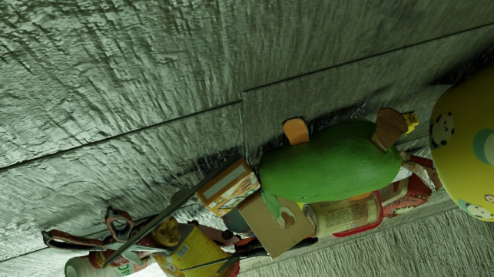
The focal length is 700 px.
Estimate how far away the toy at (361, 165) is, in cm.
90.5
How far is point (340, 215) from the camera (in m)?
1.095
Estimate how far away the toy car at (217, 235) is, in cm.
129.8
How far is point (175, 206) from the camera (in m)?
1.020
